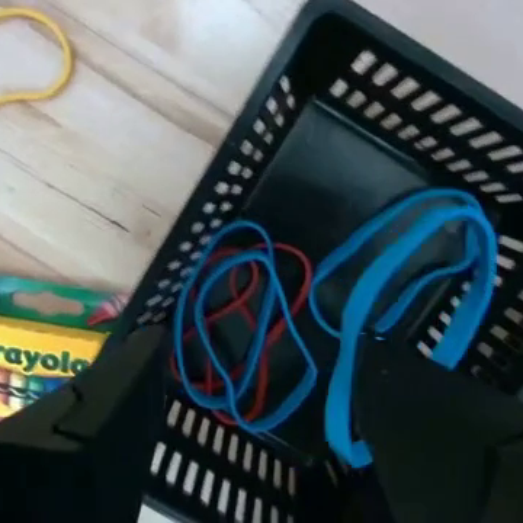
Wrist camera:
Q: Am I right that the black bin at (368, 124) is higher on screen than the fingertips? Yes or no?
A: yes
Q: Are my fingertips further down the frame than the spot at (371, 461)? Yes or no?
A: no
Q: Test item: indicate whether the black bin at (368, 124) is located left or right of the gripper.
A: right
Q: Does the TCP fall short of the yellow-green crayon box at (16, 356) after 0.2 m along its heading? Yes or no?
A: no
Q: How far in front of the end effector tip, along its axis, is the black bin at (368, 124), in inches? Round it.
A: about 3 in
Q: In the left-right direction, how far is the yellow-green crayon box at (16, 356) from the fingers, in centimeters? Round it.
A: 9 cm to the left
